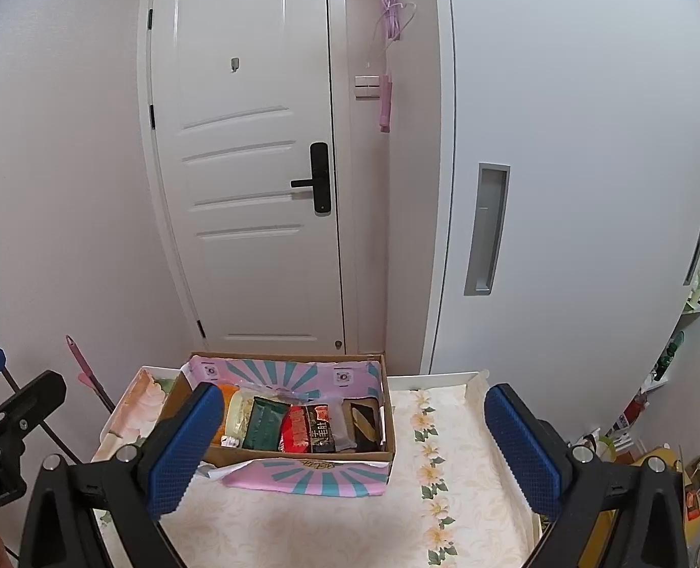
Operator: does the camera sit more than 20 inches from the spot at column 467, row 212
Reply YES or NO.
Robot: NO
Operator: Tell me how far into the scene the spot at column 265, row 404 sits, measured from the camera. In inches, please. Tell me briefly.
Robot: Somewhere near 15.6 inches.
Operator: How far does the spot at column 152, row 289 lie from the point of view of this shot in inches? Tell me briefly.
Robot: Around 46.1 inches.
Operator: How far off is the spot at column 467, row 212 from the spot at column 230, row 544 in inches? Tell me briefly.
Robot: 21.5 inches or so.
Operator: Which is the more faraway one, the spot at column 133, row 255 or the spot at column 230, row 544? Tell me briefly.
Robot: The spot at column 133, row 255 is the more distant one.
